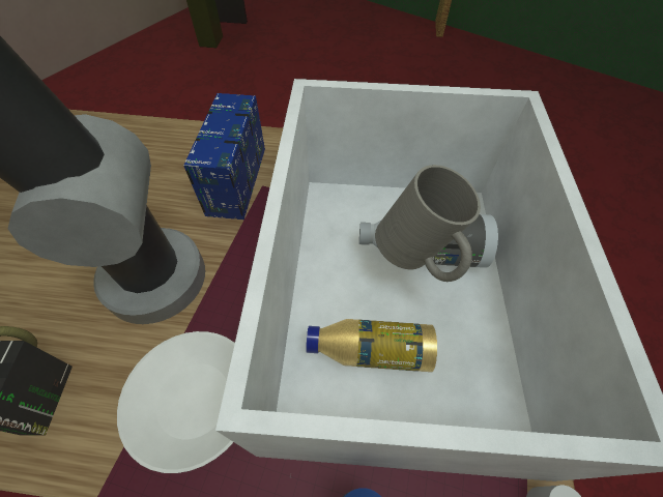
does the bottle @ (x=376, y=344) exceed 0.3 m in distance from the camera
Yes

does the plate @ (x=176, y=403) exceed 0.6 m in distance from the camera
No

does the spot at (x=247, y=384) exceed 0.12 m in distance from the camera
Yes

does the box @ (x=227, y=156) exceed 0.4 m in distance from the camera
Yes

